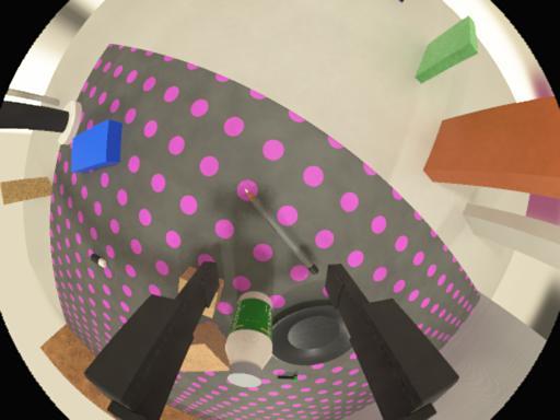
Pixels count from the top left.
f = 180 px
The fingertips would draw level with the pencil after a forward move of seven centimetres.
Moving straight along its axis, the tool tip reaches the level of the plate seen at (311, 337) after seven centimetres.
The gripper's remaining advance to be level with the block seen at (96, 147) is five centimetres.
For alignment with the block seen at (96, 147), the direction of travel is left.
